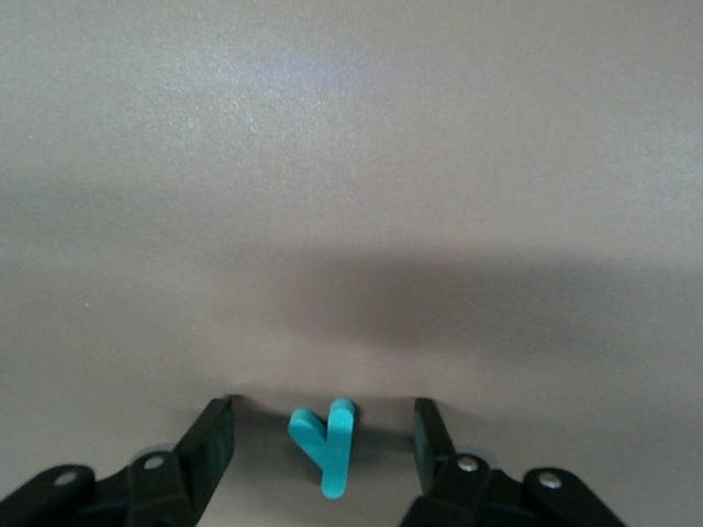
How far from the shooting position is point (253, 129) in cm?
14.1

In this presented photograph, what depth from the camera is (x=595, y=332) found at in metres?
0.14

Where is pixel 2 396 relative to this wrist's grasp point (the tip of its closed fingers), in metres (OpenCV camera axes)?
(-0.126, -0.008, 0.000)

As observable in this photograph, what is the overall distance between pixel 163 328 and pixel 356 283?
0.07 meters

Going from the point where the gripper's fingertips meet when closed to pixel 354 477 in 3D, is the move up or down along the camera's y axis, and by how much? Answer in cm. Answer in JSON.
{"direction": "down", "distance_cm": 1.9}

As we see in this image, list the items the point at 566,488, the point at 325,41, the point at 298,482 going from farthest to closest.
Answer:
the point at 298,482
the point at 325,41
the point at 566,488

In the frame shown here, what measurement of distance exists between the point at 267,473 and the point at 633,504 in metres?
0.13

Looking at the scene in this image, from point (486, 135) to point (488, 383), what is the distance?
8.4cm

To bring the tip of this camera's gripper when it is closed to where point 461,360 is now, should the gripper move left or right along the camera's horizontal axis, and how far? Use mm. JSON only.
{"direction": "right", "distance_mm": 48}

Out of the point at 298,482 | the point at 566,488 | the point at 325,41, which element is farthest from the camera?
the point at 298,482

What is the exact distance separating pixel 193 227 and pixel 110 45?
6.6cm

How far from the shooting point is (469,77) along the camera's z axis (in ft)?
0.44

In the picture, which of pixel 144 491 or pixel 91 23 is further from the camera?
pixel 91 23

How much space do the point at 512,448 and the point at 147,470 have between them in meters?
0.12

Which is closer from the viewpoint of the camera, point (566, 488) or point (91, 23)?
point (566, 488)

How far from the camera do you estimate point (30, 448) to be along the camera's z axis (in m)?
0.17

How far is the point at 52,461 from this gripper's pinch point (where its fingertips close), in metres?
0.11

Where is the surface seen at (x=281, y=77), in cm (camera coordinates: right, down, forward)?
(-2.4, -6.1, 13.8)

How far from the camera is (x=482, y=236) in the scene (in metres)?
0.14

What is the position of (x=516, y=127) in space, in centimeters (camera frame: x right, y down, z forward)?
(5.2, -4.4, 13.4)

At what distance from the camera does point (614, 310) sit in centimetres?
14.0

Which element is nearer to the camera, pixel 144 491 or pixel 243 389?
pixel 144 491

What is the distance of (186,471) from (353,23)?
0.14 metres

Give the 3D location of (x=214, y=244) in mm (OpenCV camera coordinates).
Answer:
(-49, -7, 148)

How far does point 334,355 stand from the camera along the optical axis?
150 millimetres

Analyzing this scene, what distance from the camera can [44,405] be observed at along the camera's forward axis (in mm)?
163

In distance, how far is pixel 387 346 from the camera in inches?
5.84
